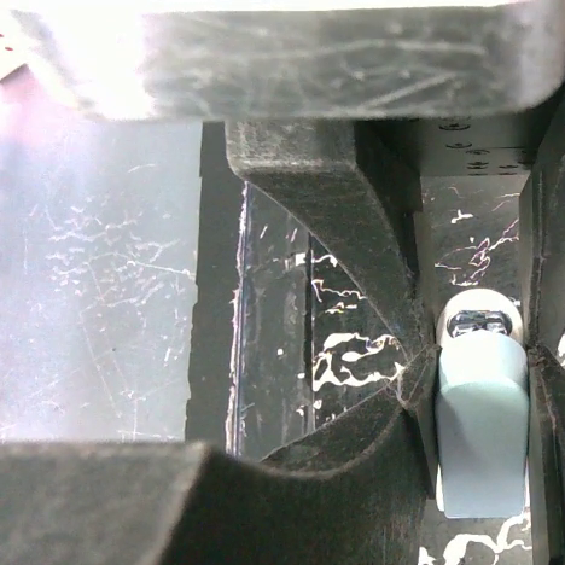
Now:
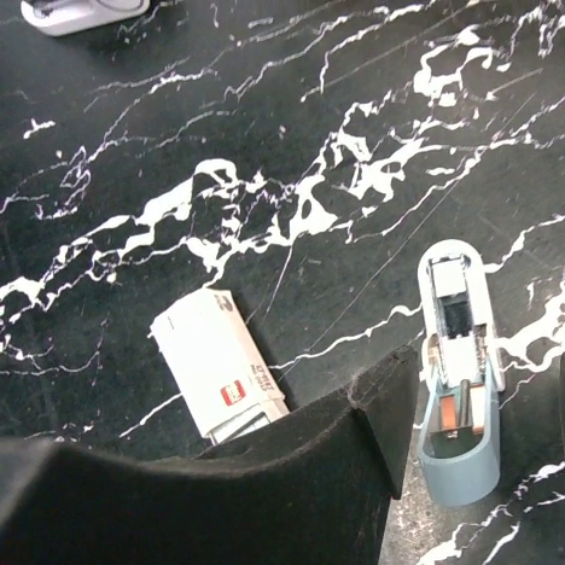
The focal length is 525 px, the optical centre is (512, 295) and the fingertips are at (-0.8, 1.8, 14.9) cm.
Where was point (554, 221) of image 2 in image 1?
out of view
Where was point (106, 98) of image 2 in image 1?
[508, 203]
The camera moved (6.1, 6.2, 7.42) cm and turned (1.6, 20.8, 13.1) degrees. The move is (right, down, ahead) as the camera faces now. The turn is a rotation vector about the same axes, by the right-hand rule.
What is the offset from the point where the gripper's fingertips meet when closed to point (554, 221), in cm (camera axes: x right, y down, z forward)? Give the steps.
In image 1: out of view, so can't triangulate
Estimated depth ≈ 22.9 cm
Right of the camera = (x - centre x) × depth / focal length = (554 - 512) × 22.9 / 525 = 1.8 cm
Down from the camera = (y - centre y) × depth / focal length = (221 - 295) × 22.9 / 525 = -3.2 cm
Offset = (right, down, depth) - fingertips = (1.8, -3.2, 22.9) - (-0.8, 1.8, 14.9) = (2.6, -5.0, 8.0) cm
Between the fingers? no
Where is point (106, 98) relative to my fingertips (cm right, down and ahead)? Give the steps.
In image 1: (508, 203)
Lens distortion: small
Corrected for the turn = (508, 203) rotated by (-1.6, -20.8, -13.1) degrees = (289, 238)
Parallax in x = 289 - 106 = 183 px
Pixels from centre = 289 - 512 = -223 px
Depth = (focal length × move right - pixels from centre × move ahead) / parallax = (525 × 6.1 - (-223) × 7.42) / 183 = (3202.5 - (-1654.66)) / 183 = 4857.16 / 183 = 26.5 cm
Right of the camera ≈ -20.8 cm
Down from the camera ≈ -10.1 cm
Offset = (right, down, depth) - fingertips = (-20.8, -10.1, 26.5) - (-0.8, 1.8, 14.9) = (-20.0, -11.9, 11.6) cm
Between the fingers? no
